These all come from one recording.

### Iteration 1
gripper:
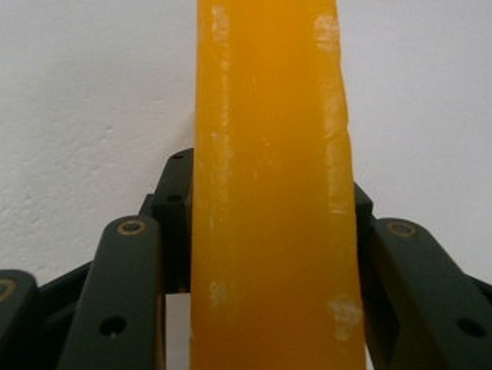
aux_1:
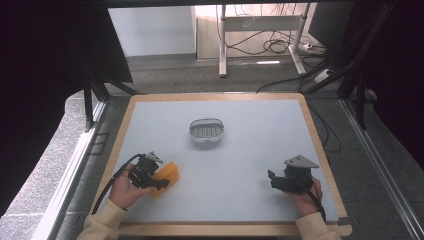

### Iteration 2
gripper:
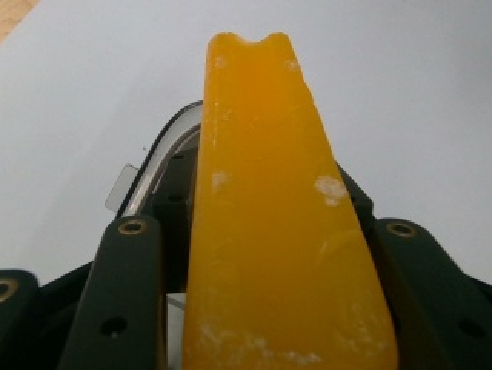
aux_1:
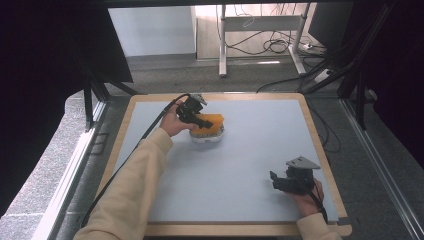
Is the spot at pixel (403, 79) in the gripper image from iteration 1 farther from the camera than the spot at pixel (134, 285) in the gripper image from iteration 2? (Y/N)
Y.

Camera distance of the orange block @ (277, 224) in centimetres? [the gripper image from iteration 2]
7.5cm.

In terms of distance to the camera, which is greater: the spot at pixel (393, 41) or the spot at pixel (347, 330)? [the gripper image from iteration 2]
The spot at pixel (393, 41).

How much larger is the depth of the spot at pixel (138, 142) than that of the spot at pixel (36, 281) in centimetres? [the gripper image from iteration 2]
14.7cm.

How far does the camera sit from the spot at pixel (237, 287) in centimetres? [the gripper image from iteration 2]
6.5cm.

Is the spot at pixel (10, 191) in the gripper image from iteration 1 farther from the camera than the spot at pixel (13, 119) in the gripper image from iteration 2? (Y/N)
N.

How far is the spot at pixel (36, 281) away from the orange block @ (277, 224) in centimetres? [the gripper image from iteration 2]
5.0cm.

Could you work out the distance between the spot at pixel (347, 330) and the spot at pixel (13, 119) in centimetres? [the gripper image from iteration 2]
23.1cm.

